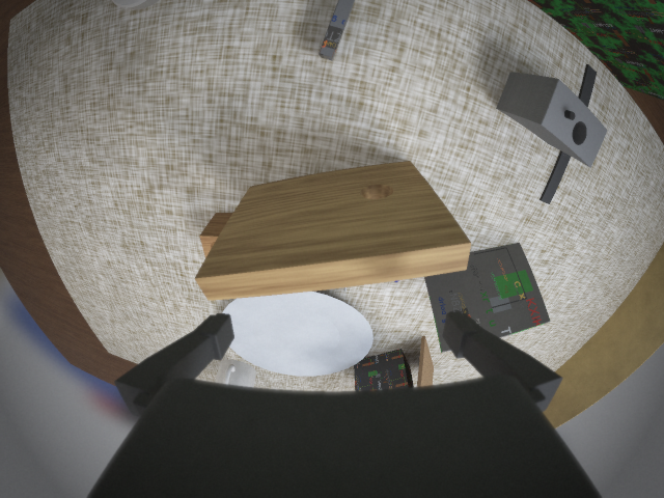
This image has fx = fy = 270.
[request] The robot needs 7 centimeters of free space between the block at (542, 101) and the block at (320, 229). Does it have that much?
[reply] Yes.
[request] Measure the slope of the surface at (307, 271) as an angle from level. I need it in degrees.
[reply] ~1 deg.
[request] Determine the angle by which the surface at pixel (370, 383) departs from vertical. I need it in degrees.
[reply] ~0 deg.
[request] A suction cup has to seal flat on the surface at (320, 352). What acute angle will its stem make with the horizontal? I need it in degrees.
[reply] ~88 deg.
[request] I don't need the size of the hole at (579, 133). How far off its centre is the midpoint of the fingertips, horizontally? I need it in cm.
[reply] ~25 centimeters.
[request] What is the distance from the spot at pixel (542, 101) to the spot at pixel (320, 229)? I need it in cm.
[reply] ~22 centimeters.
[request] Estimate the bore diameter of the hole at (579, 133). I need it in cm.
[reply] ~2 centimeters.
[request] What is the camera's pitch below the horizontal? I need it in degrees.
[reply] ~53 deg.
